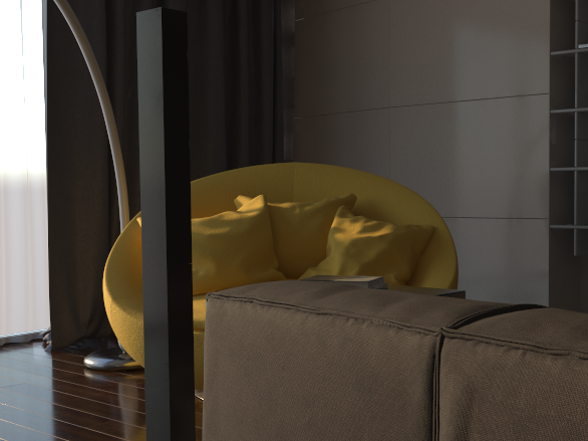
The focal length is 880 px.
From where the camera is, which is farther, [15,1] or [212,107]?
[212,107]

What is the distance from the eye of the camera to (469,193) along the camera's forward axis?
521cm

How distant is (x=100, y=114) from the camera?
16.9 ft

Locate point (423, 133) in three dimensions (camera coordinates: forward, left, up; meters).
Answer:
(5.44, -0.81, 0.54)

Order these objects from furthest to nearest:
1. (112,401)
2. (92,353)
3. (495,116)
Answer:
1. (495,116)
2. (92,353)
3. (112,401)

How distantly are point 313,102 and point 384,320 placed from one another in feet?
16.5

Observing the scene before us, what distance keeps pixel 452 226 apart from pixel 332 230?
1.60 meters

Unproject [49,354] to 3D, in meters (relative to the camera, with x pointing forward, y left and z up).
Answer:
(4.88, 1.29, -0.72)

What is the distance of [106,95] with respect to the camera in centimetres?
428

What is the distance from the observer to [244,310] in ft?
5.47

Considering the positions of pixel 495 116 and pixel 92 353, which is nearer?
pixel 92 353

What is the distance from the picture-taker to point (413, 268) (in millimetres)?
3854

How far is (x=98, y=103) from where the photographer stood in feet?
16.8

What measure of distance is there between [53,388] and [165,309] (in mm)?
2156

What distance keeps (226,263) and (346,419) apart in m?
2.43

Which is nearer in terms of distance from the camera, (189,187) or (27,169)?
(189,187)

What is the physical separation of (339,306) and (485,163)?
12.5 ft

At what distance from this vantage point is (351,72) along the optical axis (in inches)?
234

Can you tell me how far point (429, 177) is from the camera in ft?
17.8

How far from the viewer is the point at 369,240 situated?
378 centimetres

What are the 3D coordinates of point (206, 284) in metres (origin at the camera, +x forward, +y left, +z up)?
(3.75, 0.36, -0.27)

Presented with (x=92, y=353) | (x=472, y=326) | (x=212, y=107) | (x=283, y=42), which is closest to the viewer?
(x=472, y=326)

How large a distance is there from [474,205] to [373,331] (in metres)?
3.95
